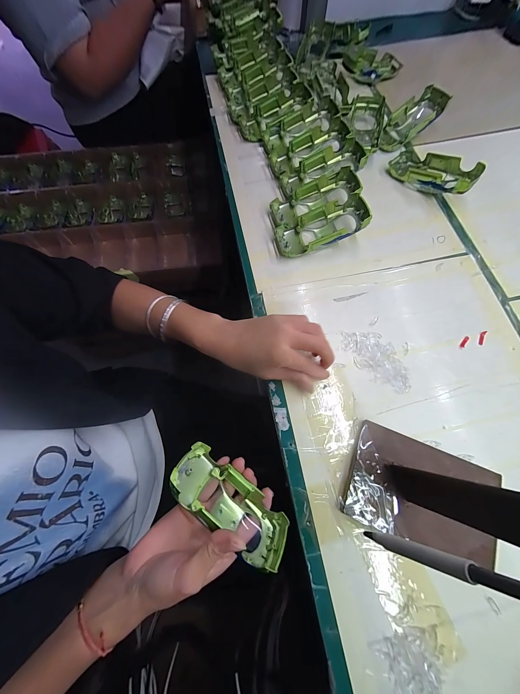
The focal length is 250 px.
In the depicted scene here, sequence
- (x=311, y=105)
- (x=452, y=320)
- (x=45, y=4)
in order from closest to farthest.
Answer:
(x=452, y=320)
(x=311, y=105)
(x=45, y=4)

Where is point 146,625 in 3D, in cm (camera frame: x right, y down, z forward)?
(-24.7, 60.6, 54.6)

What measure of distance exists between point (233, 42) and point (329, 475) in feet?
2.66

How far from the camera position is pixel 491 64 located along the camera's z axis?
56.8 cm

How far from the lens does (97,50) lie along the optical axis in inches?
24.92

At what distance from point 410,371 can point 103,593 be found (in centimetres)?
39.3

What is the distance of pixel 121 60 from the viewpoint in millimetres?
666

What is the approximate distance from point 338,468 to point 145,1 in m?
1.08

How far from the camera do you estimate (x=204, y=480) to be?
26.0cm

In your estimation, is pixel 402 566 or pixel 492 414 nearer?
pixel 402 566

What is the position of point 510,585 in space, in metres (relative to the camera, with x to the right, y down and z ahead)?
(0.107, 0.102, 0.107)

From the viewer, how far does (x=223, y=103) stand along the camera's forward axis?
478 mm

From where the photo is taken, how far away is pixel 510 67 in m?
0.56

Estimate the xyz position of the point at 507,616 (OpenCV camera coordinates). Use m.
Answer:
(0.232, 0.253, 0.235)

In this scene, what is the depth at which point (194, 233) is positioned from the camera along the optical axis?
64.7 cm

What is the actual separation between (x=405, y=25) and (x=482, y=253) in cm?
62.9

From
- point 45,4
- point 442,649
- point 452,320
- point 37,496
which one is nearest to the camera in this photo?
point 37,496

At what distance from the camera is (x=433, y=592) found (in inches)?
9.59

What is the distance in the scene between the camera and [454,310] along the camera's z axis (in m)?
0.34

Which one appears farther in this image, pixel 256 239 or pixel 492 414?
pixel 256 239

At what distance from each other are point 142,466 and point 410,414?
37.0 cm

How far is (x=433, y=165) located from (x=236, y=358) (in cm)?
45.5

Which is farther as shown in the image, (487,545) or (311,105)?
(311,105)
